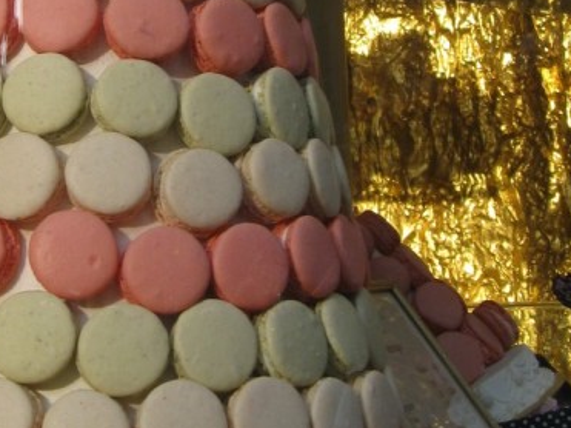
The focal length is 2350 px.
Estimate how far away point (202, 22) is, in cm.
126.7
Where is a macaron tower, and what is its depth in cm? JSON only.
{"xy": [106, 162], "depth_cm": 122.5}
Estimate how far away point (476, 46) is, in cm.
189.8
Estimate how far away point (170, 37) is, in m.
1.25
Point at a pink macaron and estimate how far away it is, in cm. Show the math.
Position in the image: (74, 256)
Opposite edges: (43, 217), (105, 290)
Apparent size = sqrt((105 - 43)^2 + (290 - 217)^2) = 96 px
Real size ≈ 4.9 cm
Depth = focal length * real size / apparent size = 2350 * 4.9 / 96 = 119.9 cm
